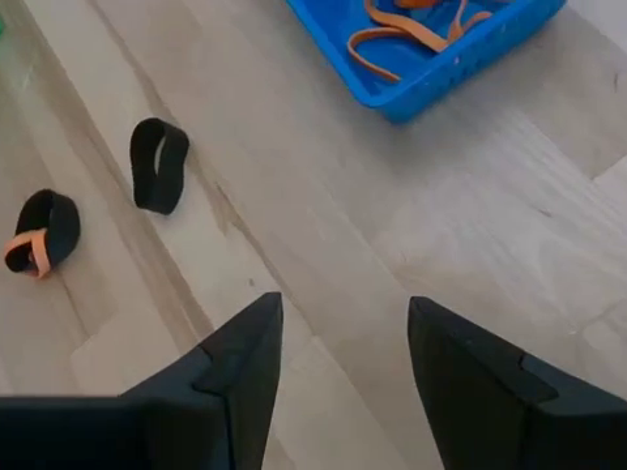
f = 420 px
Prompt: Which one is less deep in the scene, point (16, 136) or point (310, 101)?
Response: Point (310, 101).

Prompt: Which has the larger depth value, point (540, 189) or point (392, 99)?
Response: Point (540, 189).

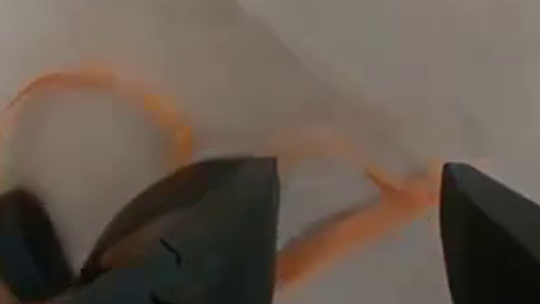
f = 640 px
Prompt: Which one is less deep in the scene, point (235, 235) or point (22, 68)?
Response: Point (235, 235).

